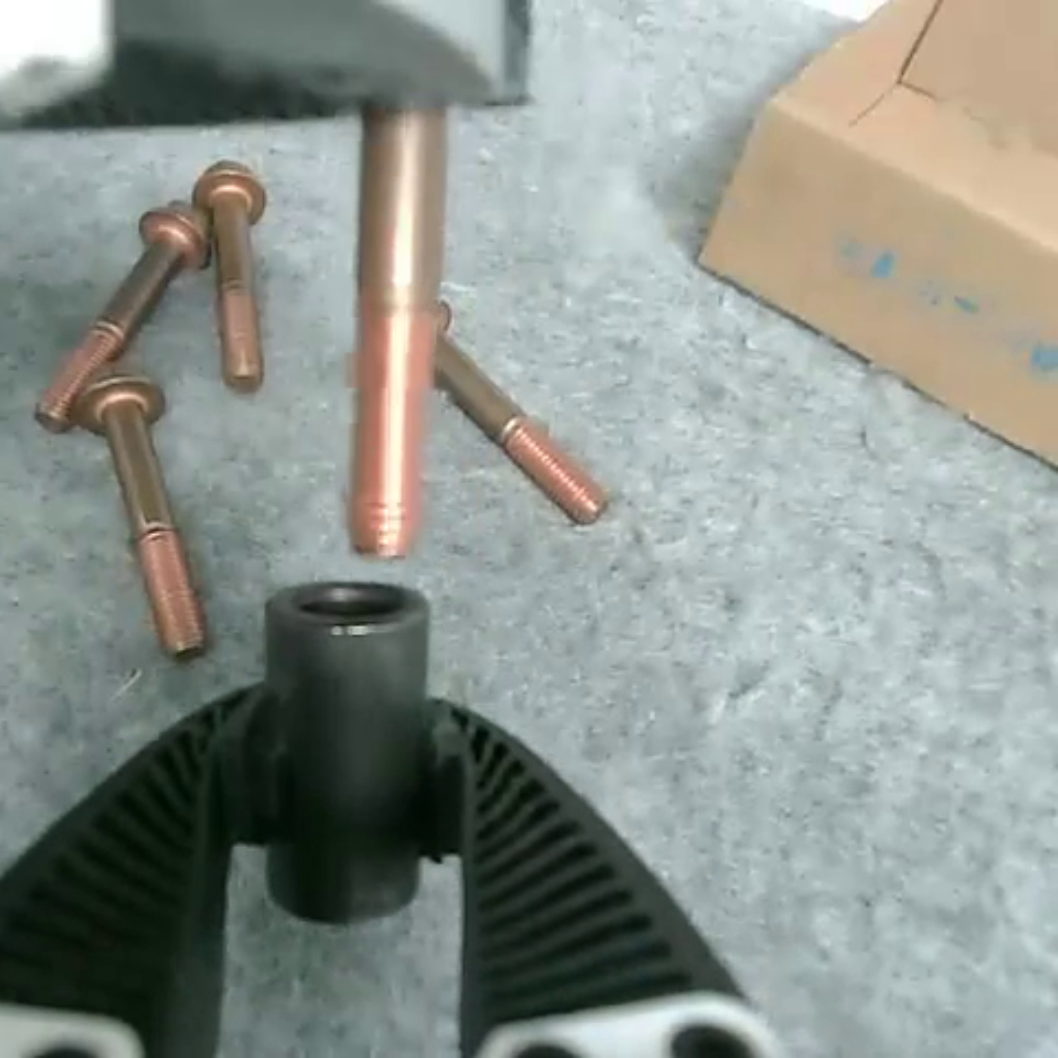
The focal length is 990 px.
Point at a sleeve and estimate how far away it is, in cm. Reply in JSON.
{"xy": [347, 640], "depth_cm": 10.9}
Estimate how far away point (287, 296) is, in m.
0.27
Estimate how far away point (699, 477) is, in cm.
24.4
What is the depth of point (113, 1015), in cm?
7.7
